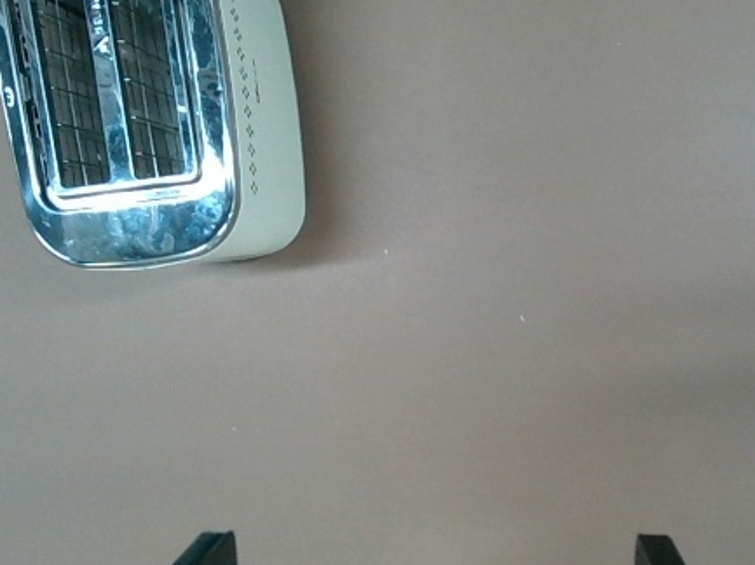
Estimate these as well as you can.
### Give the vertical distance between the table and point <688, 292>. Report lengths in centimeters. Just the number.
0.0

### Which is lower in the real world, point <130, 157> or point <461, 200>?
point <461, 200>

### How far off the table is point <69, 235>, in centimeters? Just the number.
17.4

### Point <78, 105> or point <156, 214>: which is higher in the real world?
point <156, 214>

